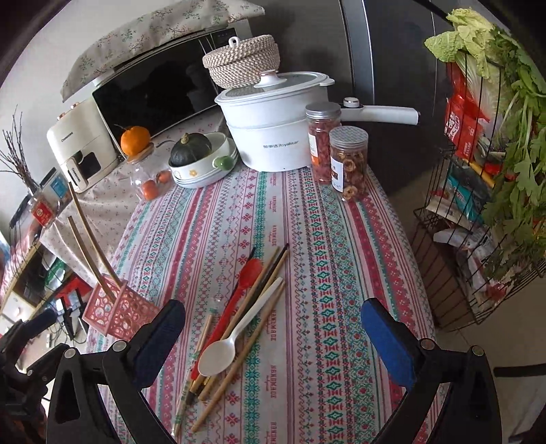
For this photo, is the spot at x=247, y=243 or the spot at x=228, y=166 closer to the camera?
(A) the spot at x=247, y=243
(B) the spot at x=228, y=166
A
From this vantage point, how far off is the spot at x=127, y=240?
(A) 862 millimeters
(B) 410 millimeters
B
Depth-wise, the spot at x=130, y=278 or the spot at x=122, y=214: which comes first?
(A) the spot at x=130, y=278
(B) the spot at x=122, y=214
A
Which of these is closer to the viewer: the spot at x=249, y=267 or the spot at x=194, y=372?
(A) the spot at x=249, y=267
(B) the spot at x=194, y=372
B
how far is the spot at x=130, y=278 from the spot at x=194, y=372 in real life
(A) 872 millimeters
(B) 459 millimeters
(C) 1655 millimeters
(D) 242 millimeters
D
